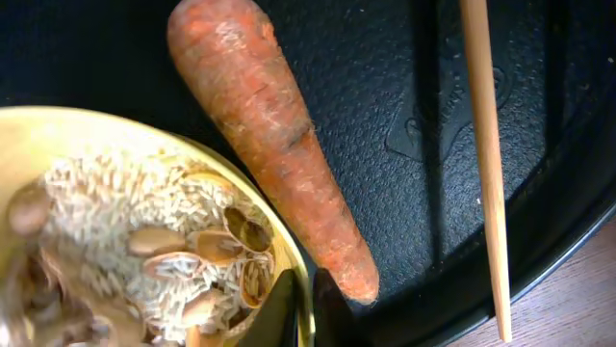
The image puts the spot at (469, 56) at a depth of 0.106 meters.
The depth of the spot at (425, 204) is 0.131 meters.
The z-distance from the camera to the spot at (523, 219) is 0.132 meters.
Looking at the spot at (27, 177) and the spot at (253, 55), the camera sits closer to the spot at (253, 55).
